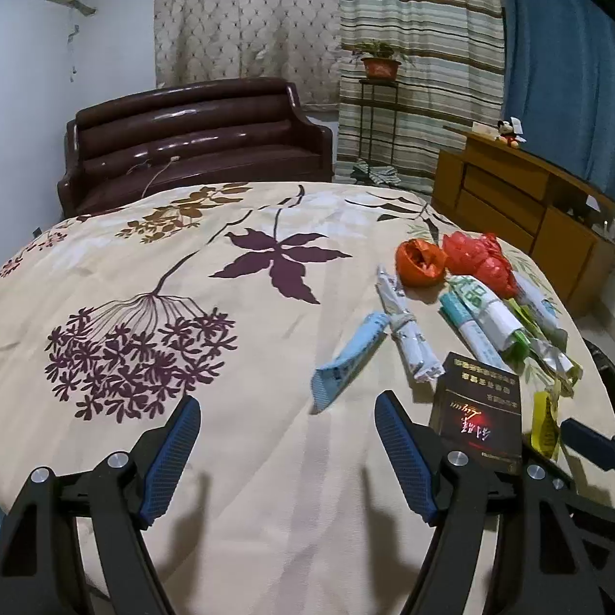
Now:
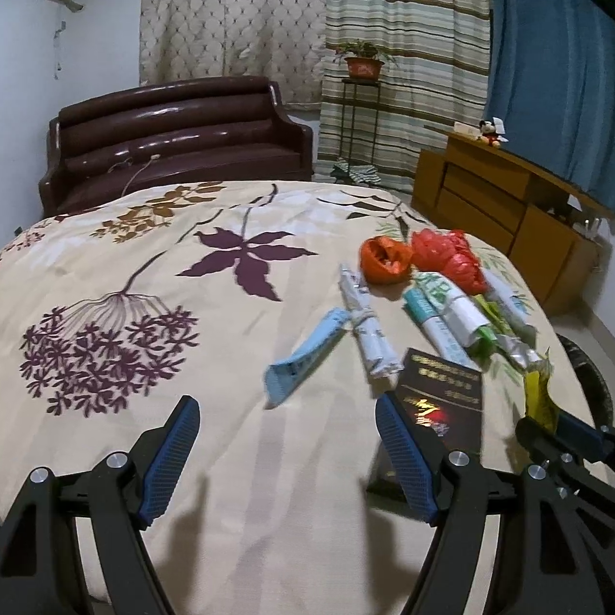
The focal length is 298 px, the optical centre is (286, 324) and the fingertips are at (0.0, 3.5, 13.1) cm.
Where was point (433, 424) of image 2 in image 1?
[475, 428]
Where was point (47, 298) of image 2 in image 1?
[71, 299]
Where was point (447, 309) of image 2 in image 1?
[483, 313]
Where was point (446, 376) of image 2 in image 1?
[486, 380]
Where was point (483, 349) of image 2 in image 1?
[517, 353]
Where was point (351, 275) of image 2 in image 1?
[388, 278]
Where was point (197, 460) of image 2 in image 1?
[238, 467]
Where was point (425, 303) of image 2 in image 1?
[460, 306]
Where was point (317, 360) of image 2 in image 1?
[360, 364]
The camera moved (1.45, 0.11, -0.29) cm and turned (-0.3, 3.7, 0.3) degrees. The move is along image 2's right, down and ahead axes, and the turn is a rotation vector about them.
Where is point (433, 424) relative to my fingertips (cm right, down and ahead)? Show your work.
Match in image 1: (475, 428)
Lens distortion: too large to triangulate
Estimated depth ≈ 13.4 cm
Right of the camera ≈ 7.6 cm
Down from the camera ≈ 5.2 cm
From the fingertips = (right, down, depth) − fingertips = (7.6, 5.2, 13.4) − (0.0, 3.5, 13.1) = (7.6, 1.7, 0.3) cm
Between the fingers? no
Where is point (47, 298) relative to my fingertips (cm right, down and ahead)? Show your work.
Match in image 1: (71, 299)
Lens distortion: too large to triangulate
Estimated depth ≈ 22.7 cm
Right of the camera ≈ -24.1 cm
Down from the camera ≈ -2.6 cm
From the fingertips = (right, down, depth) − fingertips = (-24.1, -2.6, 22.7) − (0.0, 3.5, 13.1) = (-24.1, -6.1, 9.6) cm
Between the fingers? no
